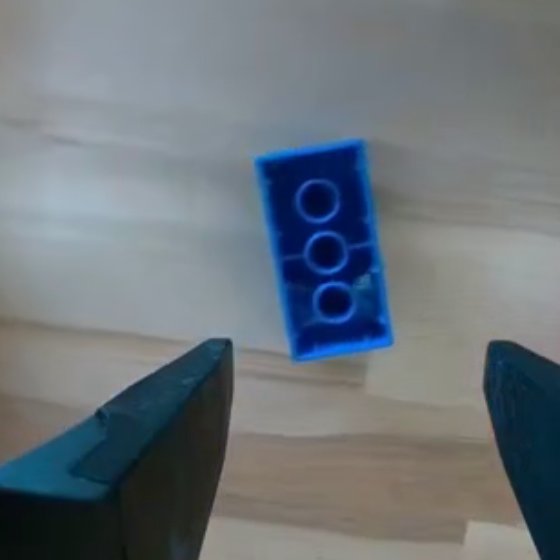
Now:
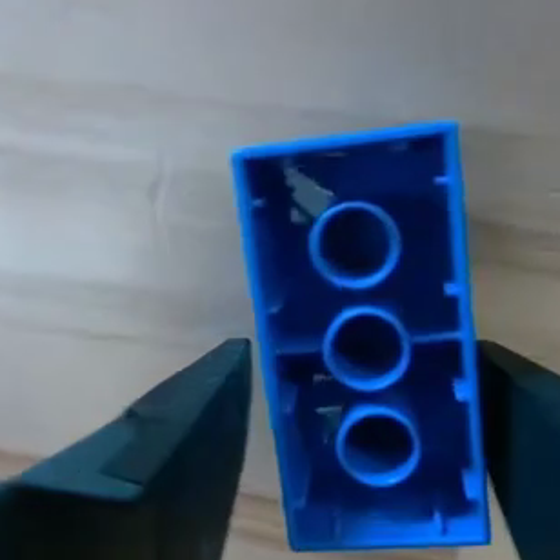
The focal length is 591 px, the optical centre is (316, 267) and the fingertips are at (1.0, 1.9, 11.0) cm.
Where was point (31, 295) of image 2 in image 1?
[124, 232]
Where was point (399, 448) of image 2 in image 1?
[344, 302]
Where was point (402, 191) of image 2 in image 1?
[340, 174]
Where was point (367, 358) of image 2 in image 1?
[327, 258]
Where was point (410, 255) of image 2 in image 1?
[345, 204]
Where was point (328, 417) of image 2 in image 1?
[308, 291]
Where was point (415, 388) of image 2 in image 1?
[351, 270]
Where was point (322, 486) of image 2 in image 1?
[307, 327]
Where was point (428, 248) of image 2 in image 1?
[353, 200]
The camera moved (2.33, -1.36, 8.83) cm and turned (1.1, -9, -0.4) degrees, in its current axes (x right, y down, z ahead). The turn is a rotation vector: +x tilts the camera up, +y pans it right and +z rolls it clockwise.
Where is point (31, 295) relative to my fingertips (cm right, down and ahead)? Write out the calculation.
Same point in image 1: (124, 232)
Lens distortion: small
Corrected for the turn = (124, 232) rotated by (-1.1, 9, 0.4) degrees = (223, 244)
Shift in x = 223 - 31 = 192 px
Pixels from centre = 223 - 316 = -93 px
Depth = (focal length * move right - pixels from centre * move ahead) / shift = (591 * 2.33 - (-93) * 8.83) / 192 = (1377.03 - (-821.19)) / 192 = 2198.22 / 192 = 11.4 cm
Right of the camera = (x - centre x) * depth / focal length = (31 - 316) * 11.4 / 591 = -5.5 cm
Down from the camera = (y - centre y) * depth / focal length = (295 - 267) * 11.4 / 591 = 0.5 cm
From the fingertips = (right, down, depth) - fingertips = (-5.5, 0.5, 11.4) - (1.0, 1.9, 11.0) = (-6.5, -1.4, 0.4) cm
Would closing now pinch that exact spot? no
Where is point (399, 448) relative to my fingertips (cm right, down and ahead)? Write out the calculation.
Same point in image 1: (344, 302)
Lens distortion: small
Corrected for the turn = (344, 302) rotated by (-1.1, 9, 0.4) degrees = (438, 315)
Shift in y = 315 - 448 = -133 px
Pixels from centre = 315 - 267 = 48 px
Depth = (focal length * move down - pixels from centre * move ahead) / shift = (591 * (-1.36) - 48 * 8.83) / (-133) = (-803.76 - 423.84) / (-133) = -1227.6 / (-133) = 9.2 cm
Right of the camera = (x - centre x) * depth / focal length = (399 - 316) * 9.2 / 591 = 1.3 cm
Down from the camera = (y - centre y) * depth / focal length = (448 - 267) * 9.2 / 591 = 2.8 cm
From the fingertips = (right, down, depth) - fingertips = (1.3, 2.8, 9.2) - (1.0, 1.9, 11.0) = (0.3, 0.9, -1.8) cm
Would closing now pinch that exact spot? yes
